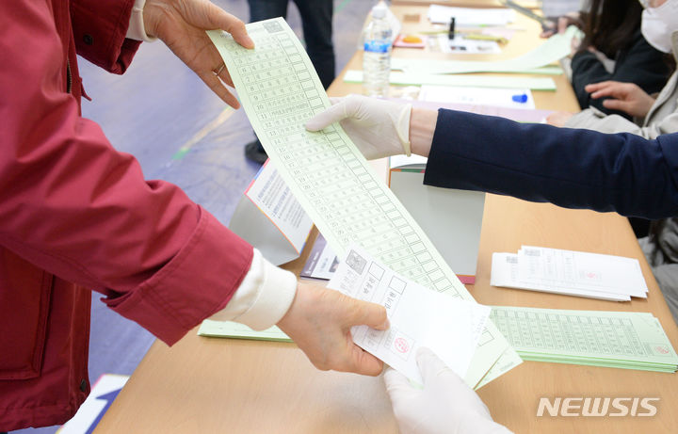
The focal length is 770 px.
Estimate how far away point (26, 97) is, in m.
0.600
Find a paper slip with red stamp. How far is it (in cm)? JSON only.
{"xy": [411, 316], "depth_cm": 73.9}
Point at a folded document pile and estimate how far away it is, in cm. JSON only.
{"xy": [569, 274], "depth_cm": 89.5}
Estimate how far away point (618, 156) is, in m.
0.863
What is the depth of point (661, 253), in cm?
114.1
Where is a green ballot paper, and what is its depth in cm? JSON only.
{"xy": [337, 173], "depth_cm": 82.5}
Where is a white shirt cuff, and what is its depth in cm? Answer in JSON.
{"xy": [260, 296], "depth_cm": 68.7}
